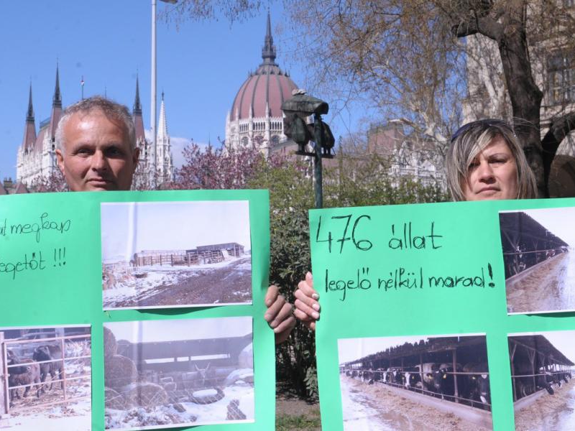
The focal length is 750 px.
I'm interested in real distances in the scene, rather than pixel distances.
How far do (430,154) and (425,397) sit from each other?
62.0 feet

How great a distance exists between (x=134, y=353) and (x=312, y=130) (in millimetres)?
9334

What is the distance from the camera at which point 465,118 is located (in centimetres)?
1939

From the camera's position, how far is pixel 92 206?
2.25 meters

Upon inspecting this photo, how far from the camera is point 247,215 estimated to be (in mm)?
2279

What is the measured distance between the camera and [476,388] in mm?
2248

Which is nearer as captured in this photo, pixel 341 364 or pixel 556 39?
pixel 341 364

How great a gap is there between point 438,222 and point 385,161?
16654 millimetres

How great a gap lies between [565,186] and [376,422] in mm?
30645

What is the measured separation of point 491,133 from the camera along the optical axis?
2517mm

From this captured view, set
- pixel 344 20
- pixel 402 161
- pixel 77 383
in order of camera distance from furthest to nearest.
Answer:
pixel 402 161
pixel 344 20
pixel 77 383

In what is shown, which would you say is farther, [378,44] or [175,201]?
[378,44]

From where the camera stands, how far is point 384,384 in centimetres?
226

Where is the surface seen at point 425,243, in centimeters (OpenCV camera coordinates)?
(43, 9, 235)

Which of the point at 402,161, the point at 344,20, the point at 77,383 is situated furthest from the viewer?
the point at 402,161

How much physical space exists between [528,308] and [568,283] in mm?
149

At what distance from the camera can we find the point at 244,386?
7.37ft

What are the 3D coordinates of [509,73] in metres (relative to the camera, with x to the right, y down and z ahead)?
(2.69, -1.72, 9.15)

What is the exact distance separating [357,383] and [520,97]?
767 centimetres

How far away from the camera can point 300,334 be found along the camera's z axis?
8389 millimetres

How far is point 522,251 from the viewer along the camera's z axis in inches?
91.6

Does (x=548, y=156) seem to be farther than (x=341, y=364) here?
Yes

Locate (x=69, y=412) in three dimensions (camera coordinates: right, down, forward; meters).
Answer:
(-0.63, 0.57, 2.15)
